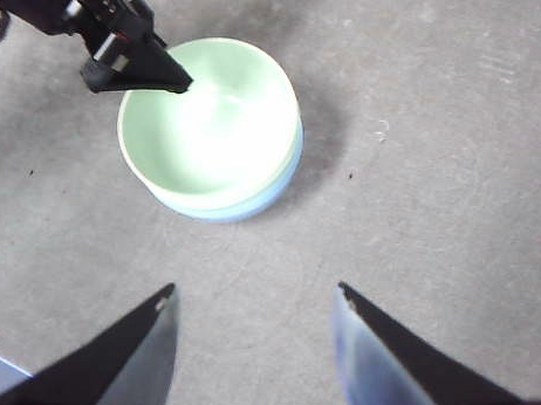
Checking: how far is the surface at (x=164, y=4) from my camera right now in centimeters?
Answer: Approximately 56.1 cm.
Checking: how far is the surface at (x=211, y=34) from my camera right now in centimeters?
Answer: Approximately 53.4 cm.
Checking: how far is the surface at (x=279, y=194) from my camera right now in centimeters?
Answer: Approximately 41.3 cm.
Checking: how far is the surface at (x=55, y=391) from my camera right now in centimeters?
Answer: Approximately 7.9 cm.
